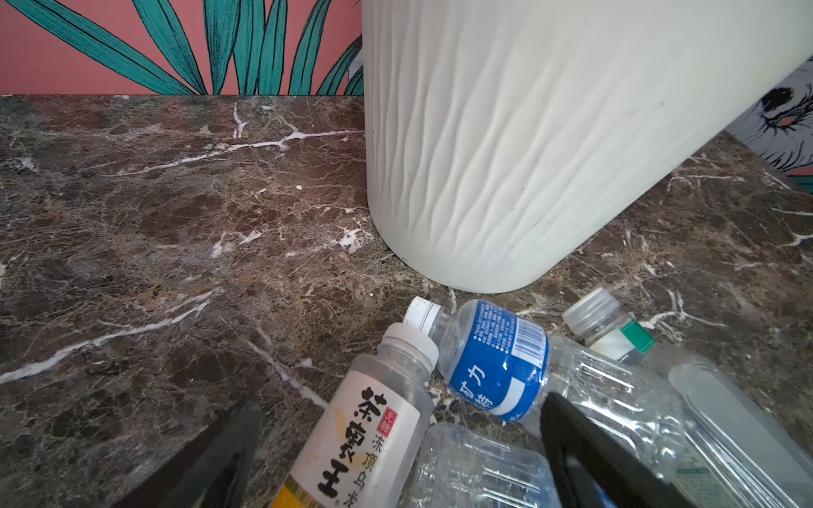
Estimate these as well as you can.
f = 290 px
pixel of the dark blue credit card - no dark blue credit card in view
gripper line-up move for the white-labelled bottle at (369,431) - left 13 millimeters, then down 56 millimeters
